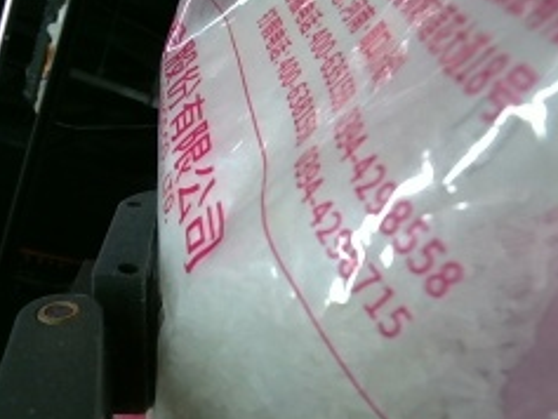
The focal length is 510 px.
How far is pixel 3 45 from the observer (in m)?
1.515

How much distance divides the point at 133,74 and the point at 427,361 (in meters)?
1.773

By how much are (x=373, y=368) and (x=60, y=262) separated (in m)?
1.855

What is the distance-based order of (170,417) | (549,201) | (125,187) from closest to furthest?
(549,201) → (170,417) → (125,187)

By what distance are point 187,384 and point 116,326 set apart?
0.054ft

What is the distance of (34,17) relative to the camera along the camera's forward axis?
1.522 metres

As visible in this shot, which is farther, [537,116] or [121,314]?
[121,314]

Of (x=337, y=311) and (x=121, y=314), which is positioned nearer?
(x=337, y=311)

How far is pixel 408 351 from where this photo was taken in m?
0.052

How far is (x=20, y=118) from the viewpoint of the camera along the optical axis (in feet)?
5.226

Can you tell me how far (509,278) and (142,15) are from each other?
1794 millimetres

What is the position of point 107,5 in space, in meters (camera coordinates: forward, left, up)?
(1.620, 0.556, 0.658)

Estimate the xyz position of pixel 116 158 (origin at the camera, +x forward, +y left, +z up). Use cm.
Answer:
(170.0, 55.6, 17.3)

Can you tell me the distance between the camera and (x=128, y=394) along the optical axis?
0.077m

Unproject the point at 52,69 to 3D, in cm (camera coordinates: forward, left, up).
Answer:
(113.2, 52.0, 32.4)

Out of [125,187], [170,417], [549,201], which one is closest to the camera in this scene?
[549,201]

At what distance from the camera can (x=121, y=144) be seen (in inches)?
66.94

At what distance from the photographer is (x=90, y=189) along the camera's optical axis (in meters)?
1.687

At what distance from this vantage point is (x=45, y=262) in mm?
1687

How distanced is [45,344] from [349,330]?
0.126ft

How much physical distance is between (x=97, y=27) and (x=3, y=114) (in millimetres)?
418

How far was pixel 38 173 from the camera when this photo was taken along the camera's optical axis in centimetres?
113.2

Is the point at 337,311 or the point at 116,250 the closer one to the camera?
the point at 337,311
